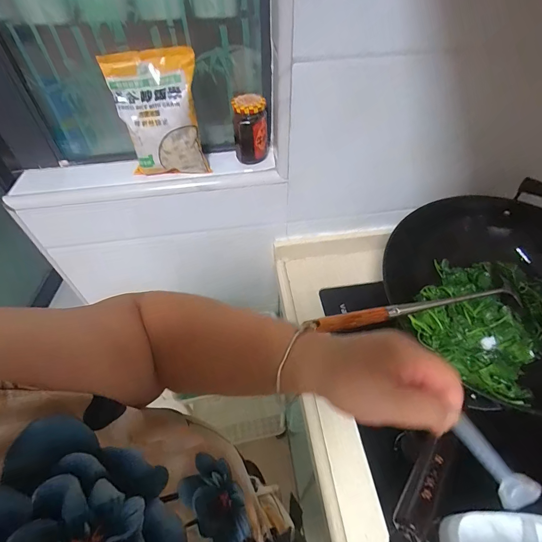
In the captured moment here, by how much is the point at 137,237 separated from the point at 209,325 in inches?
18.19

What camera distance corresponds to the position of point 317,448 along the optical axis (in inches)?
19.99

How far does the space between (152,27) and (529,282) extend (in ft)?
2.552

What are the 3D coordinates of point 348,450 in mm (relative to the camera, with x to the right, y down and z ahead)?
(120, 279, 507)

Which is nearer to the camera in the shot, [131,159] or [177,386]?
[177,386]

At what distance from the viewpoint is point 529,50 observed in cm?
55.8

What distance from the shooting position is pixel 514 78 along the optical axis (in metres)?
0.581

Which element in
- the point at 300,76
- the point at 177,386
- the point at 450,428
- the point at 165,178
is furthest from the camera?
the point at 165,178

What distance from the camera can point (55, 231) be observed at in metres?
0.632

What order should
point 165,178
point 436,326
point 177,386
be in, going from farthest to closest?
point 165,178, point 436,326, point 177,386

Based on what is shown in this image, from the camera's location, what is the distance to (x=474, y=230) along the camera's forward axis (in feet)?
1.937

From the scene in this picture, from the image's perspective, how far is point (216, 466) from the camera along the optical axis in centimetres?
26.6

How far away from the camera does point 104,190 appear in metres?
0.591

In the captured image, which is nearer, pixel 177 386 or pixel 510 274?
pixel 177 386

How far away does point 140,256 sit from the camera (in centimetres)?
71.4

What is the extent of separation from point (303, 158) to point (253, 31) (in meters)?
0.227

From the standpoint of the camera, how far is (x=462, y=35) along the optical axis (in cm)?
50.7

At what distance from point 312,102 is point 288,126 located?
0.054 metres

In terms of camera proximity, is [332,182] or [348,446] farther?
[332,182]

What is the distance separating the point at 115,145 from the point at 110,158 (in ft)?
0.132

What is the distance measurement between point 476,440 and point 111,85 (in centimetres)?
65.8

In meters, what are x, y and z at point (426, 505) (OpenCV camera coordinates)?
(0.157, 0.236, 0.329)

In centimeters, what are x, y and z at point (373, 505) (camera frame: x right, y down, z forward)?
(14.5, 33.1, 46.0)
